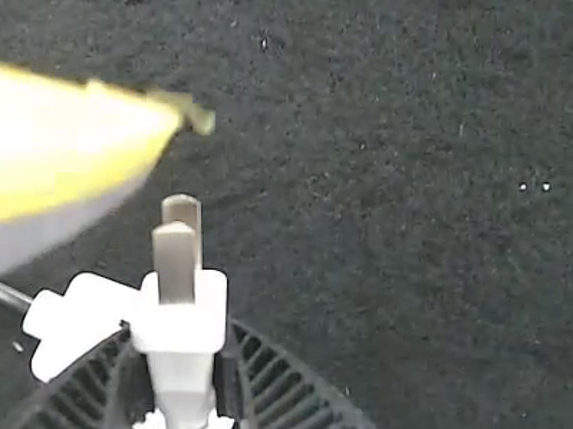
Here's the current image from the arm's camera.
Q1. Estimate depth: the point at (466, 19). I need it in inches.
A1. approx. 8 inches

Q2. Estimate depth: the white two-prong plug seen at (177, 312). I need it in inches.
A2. approx. 4 inches

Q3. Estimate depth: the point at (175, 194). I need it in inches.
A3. approx. 7 inches

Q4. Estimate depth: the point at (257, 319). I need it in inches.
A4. approx. 7 inches

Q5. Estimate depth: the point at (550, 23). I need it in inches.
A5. approx. 8 inches

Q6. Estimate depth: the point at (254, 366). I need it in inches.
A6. approx. 4 inches

